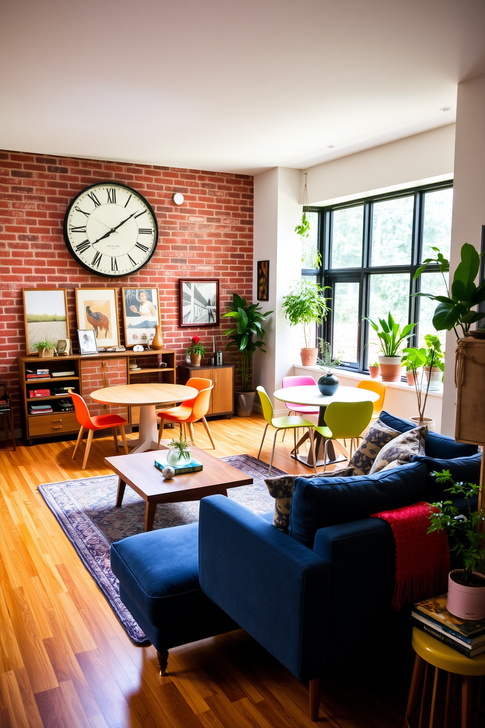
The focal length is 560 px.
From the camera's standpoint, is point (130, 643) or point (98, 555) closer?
point (130, 643)

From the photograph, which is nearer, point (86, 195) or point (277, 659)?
point (277, 659)

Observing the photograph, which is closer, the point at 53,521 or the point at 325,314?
the point at 53,521

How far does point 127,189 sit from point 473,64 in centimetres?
398

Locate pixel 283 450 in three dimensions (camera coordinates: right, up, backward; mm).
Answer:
(423, -883, -5684)

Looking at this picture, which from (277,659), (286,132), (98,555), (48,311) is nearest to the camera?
(277,659)

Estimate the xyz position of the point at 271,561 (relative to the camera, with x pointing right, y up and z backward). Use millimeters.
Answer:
(104, -717, -2020)

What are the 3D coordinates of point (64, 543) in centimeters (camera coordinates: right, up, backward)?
(-116, -117, -363)

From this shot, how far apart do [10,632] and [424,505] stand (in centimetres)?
203

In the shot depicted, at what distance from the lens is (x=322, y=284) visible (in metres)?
7.12

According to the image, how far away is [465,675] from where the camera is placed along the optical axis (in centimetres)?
181

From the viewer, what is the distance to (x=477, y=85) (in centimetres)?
379

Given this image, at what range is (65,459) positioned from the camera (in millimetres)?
5359

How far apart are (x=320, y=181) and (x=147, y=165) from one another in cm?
205

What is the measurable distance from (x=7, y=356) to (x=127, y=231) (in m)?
1.94

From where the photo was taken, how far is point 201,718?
211 centimetres

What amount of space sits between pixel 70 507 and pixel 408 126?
427cm

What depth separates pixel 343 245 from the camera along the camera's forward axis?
22.1 ft

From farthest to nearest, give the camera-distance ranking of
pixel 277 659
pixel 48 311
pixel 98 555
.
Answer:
pixel 48 311 > pixel 98 555 > pixel 277 659

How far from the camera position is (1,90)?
3.98 m

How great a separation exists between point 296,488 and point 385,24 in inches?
98.3

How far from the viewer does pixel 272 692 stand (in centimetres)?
226

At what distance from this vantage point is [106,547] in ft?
11.6
